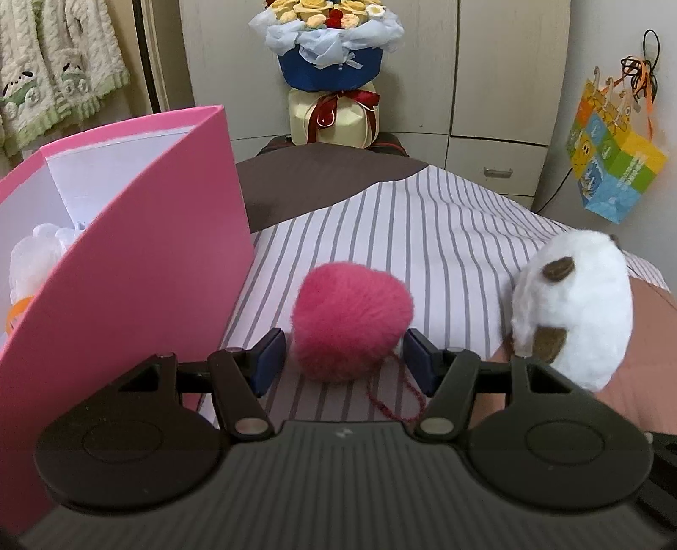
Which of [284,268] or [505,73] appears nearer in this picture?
[284,268]

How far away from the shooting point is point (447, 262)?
0.208 m

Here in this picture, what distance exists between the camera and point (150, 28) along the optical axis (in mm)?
638

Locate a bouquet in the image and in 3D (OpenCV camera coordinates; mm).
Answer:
[334,42], at (-10, -344, 413)

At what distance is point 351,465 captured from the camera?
0.050 meters

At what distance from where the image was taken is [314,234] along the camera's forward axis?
0.757ft

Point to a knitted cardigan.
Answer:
[55,72]

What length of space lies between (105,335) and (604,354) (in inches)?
7.79

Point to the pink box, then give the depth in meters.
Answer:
(140, 271), 0.097 meters

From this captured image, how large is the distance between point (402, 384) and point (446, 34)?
0.801 metres

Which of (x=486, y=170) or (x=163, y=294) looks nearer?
(x=163, y=294)

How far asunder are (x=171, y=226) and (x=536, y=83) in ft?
3.109

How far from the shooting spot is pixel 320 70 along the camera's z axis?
473 millimetres

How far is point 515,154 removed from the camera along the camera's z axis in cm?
81.9

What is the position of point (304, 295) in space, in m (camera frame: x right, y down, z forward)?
(-0.018, 0.016, 0.148)

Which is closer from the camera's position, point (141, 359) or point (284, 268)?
point (141, 359)

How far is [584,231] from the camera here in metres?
0.127

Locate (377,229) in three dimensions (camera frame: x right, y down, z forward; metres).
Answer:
(0.027, -0.023, 0.232)

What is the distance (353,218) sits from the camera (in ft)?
0.793

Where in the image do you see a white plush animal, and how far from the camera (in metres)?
(580,309), 0.106 metres

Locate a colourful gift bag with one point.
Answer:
(614,169)

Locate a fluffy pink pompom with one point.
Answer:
(351, 322)

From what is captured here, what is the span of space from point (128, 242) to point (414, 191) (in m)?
0.257
